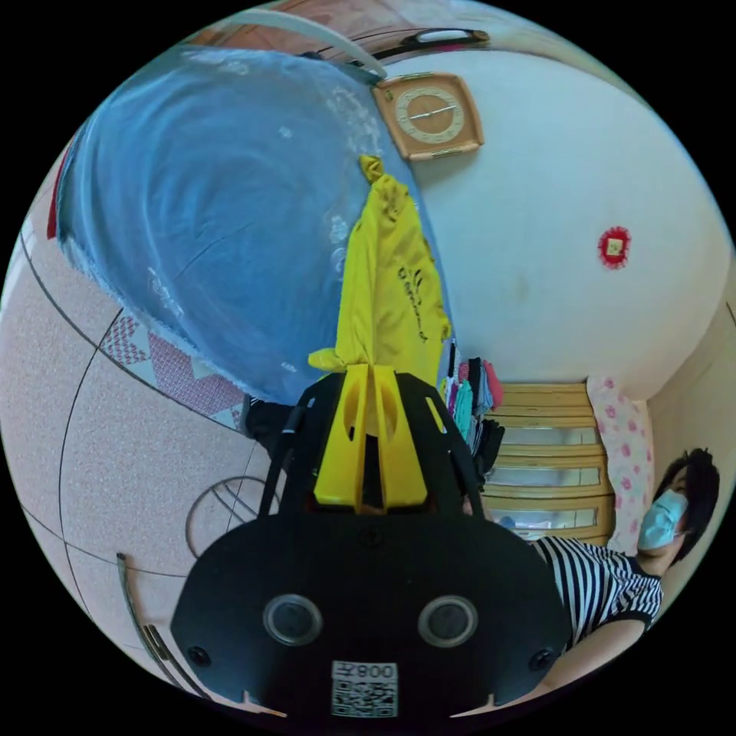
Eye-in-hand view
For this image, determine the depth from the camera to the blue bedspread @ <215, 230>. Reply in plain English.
Around 0.2 m.
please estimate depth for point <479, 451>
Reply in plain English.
It's 1.6 m away.
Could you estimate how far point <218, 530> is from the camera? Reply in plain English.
Depth: 0.6 m.
